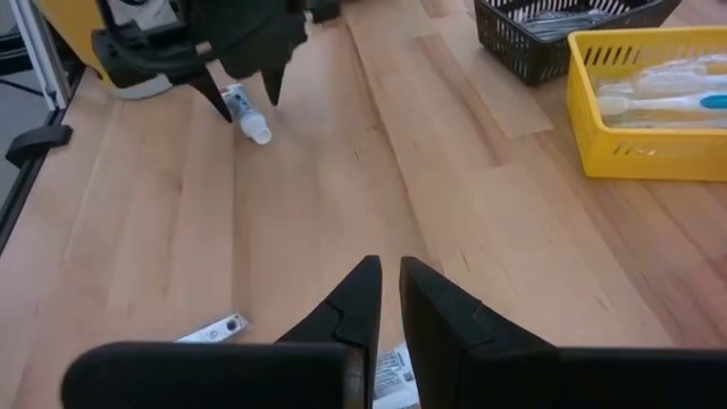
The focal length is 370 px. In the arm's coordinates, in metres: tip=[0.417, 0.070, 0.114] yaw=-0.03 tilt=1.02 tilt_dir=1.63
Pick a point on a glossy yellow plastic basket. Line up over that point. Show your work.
Glossy yellow plastic basket: pixel (648, 142)
Spot straight below the gripper: (410, 373)
Gap right in the image: about 0.157 m
Gap up in the image: about 0.117 m
Image right, in the arm's axes = (cos(yaw), sin(yaw)) = (cos(-0.03), sin(-0.03)) = (1.000, -0.030)
Image up, in the arm's axes = (-sin(yaw), cos(yaw)) = (0.030, 1.000)
Move = gap right * image right + gap up * image up = 0.157 * (1.000, -0.030) + 0.117 * (0.030, 1.000) = (0.161, 0.112) m
Goal = tip + move = (0.417, 0.070) + (0.161, 0.112) = (0.578, 0.182) m
Distance to move = sqrt(0.161^2 + 0.112^2) = 0.196 m
Lined up before moving (within 0.02 m)? 0.196 >= 0.02, so no
